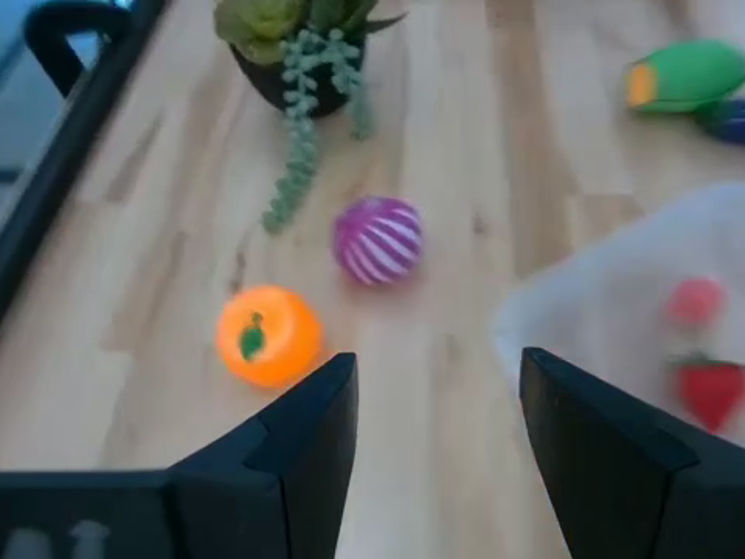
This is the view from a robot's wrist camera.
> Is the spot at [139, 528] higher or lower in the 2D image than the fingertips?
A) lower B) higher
A
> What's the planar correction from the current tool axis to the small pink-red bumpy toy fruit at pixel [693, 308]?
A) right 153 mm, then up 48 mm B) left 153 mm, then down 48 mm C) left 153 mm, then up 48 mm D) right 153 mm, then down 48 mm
D
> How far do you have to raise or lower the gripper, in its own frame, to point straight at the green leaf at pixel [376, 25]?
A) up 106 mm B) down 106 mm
A
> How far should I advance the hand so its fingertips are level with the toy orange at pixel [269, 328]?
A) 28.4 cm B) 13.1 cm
B
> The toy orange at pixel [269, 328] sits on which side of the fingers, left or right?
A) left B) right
A
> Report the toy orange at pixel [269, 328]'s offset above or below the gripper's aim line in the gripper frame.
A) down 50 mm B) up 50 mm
A
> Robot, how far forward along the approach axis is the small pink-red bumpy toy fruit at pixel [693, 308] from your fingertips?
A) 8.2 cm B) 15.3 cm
B
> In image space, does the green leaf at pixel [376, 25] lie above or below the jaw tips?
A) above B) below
A
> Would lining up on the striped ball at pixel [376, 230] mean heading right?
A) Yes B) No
B
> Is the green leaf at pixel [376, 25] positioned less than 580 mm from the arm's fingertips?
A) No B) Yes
B
